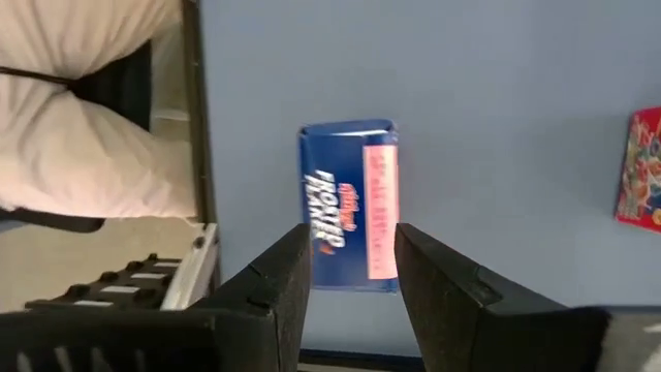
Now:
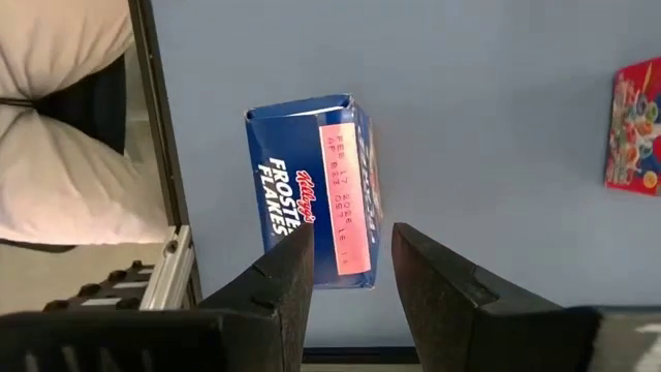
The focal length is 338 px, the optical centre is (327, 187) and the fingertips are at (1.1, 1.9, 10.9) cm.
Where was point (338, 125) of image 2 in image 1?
[382, 146]
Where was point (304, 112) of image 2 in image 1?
[352, 132]
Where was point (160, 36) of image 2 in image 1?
[207, 46]
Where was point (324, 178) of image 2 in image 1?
[364, 192]
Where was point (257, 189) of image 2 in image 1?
[301, 197]
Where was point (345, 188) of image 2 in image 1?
[383, 202]
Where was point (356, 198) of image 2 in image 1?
[392, 212]
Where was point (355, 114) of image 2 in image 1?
[395, 137]
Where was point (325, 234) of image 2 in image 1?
[361, 241]
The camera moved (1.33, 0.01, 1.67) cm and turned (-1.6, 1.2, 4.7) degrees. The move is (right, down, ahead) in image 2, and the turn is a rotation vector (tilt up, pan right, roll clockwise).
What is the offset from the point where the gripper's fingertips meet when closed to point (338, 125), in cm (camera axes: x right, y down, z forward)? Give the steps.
In image 1: (382, 146)
Lens distortion: small
Without the rotation = (382, 146) rotated by (1.6, -1.2, -4.7) degrees = (371, 132)
Disparity in x = 371 - 338 = 33 px
Pixels from centre = 371 - 327 = 44 px
Depth = (focal length * move right - pixels from centre * move ahead) / disparity = (338 * 1.33 - 44 * 1.67) / 33 = (449.54 - 73.48) / 33 = 376.06 / 33 = 11.4 cm
Right of the camera = (x - centre x) * depth / focal length = (338 - 327) * 11.4 / 338 = 0.4 cm
Down from the camera = (y - centre y) * depth / focal length = (125 - 187) * 11.4 / 338 = -2.1 cm
Offset = (right, down, depth) - fingertips = (0.4, -2.1, 11.4) - (1.1, 1.9, 10.9) = (-0.7, -4.0, 0.5) cm
Would the fingertips close on that exact spot? no
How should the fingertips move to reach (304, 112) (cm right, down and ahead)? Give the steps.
In image 1: (352, 132)
Lens distortion: small
Without the rotation = (352, 132) rotated by (1.6, -1.2, -4.7) degrees = (340, 121)
Disparity in x = 340 - 304 = 36 px
Pixels from centre = 340 - 327 = 13 px
Depth = (focal length * move right - pixels from centre * move ahead) / disparity = (338 * 1.33 - 13 * 1.67) / 36 = (449.54 - 21.71) / 36 = 427.83 / 36 = 11.9 cm
Right of the camera = (x - centre x) * depth / focal length = (304 - 327) * 11.9 / 338 = -0.8 cm
Down from the camera = (y - centre y) * depth / focal length = (112 - 187) * 11.9 / 338 = -2.6 cm
Offset = (right, down, depth) - fingertips = (-0.8, -2.6, 11.9) - (1.1, 1.9, 10.9) = (-1.9, -4.5, 1.0) cm
Would the fingertips close on that exact spot? no
